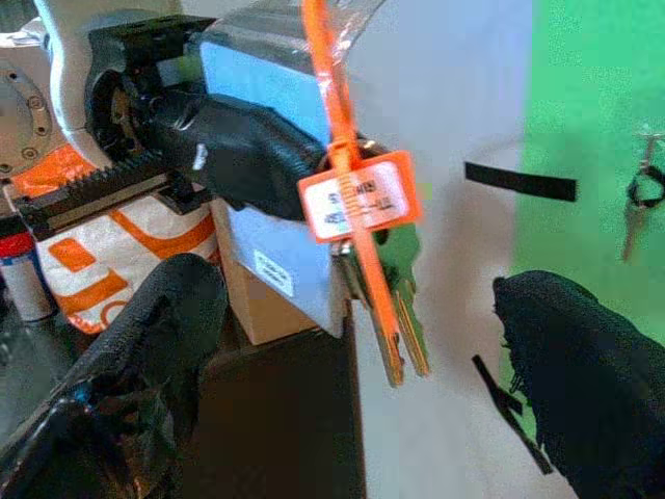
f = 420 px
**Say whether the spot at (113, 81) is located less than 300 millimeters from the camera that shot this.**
Yes

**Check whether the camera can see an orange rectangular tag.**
Yes

